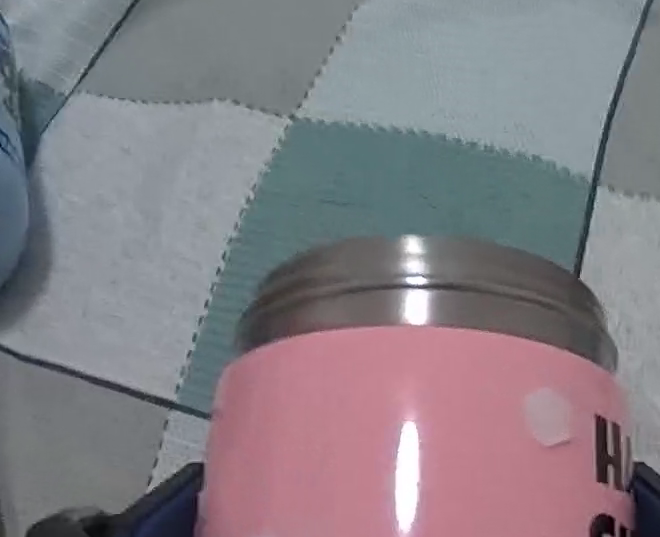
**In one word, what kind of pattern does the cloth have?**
Checked

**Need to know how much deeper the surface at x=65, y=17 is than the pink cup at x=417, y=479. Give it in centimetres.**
20.6 cm

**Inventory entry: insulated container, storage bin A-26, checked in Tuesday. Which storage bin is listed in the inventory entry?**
A-26

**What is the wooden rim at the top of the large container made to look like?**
It isn't wooden; it's shiny metal.

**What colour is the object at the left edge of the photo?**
Light blue

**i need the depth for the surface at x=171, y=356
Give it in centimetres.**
20.8 cm

